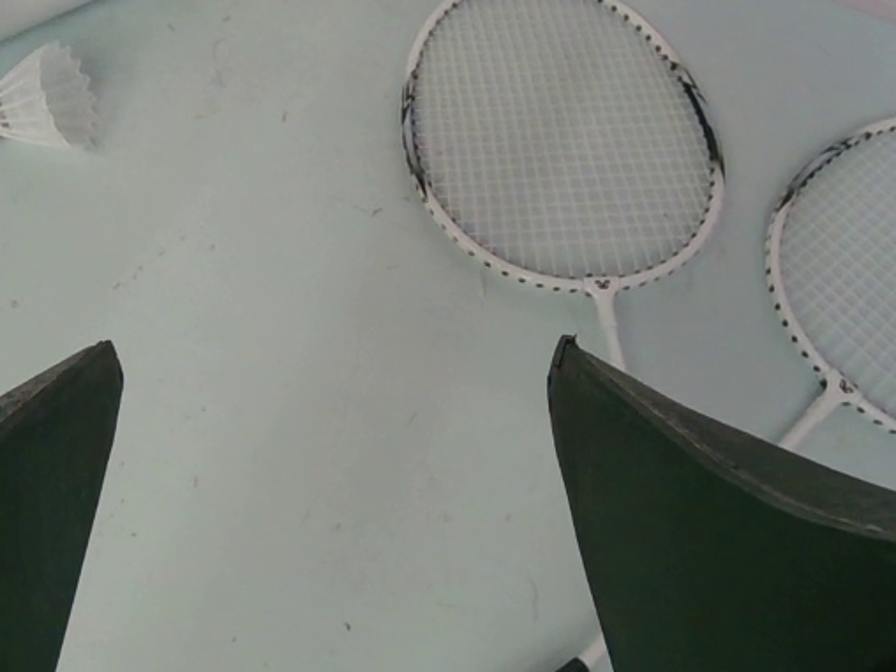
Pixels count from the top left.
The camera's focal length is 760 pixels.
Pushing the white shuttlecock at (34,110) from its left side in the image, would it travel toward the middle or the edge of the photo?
the middle

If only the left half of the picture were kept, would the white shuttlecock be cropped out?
no

